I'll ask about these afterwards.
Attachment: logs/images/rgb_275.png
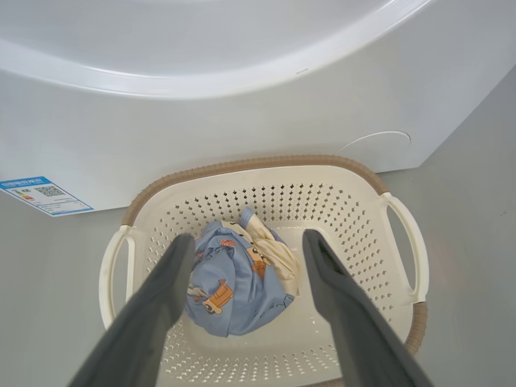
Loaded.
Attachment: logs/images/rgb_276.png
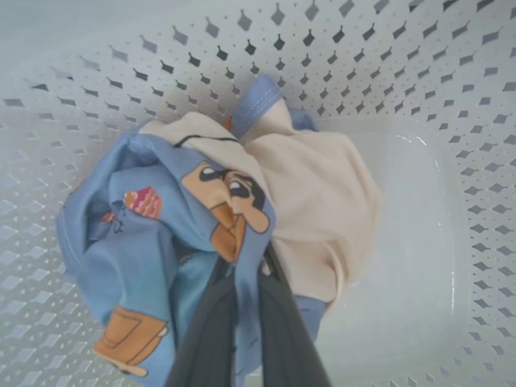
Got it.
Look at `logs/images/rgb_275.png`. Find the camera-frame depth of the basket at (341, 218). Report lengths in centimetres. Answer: Approximately 35.2 cm.
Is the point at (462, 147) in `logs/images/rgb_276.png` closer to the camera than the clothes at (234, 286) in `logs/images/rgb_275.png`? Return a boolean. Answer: True
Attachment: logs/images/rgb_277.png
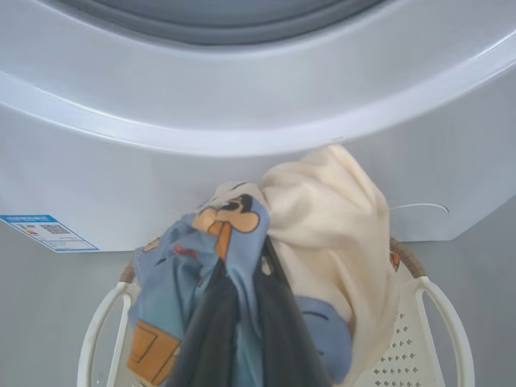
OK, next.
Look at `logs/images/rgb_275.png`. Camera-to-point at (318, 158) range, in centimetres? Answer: Approximately 30.5 cm.
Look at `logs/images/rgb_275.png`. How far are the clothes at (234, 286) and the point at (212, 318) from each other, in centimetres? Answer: Approximately 4.4 cm.
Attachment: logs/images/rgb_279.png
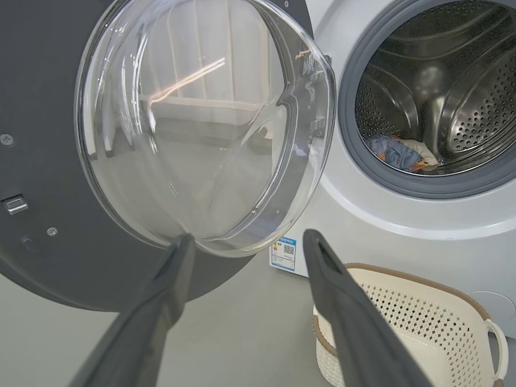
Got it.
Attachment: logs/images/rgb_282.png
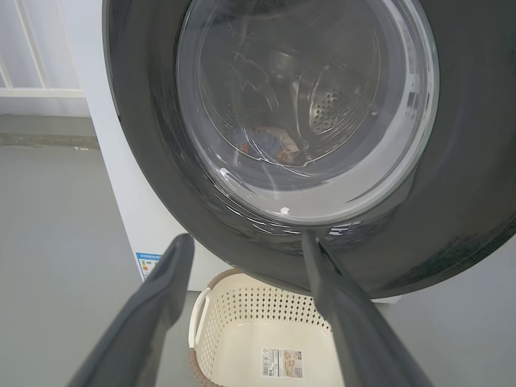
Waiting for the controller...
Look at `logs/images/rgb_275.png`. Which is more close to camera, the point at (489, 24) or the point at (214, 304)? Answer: The point at (489, 24).
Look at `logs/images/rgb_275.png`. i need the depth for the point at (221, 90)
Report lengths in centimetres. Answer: Approximately 23.7 cm.
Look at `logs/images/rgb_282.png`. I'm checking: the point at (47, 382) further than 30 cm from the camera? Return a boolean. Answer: True
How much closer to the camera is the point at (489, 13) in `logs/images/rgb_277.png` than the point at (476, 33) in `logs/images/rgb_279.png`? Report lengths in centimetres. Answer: 40.5 cm.
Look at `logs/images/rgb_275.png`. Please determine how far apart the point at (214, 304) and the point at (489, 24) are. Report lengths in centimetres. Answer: Approximately 35.0 cm.
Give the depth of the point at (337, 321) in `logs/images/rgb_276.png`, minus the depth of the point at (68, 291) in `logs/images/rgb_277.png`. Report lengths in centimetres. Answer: -19.9 cm.
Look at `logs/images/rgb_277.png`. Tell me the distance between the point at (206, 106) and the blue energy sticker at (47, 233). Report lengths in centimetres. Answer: Approximately 28.1 cm.
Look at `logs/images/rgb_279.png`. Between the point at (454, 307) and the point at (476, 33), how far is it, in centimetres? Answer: Approximately 54.9 cm.
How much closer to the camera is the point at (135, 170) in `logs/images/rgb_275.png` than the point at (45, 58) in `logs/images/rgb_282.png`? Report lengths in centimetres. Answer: 65.0 cm.
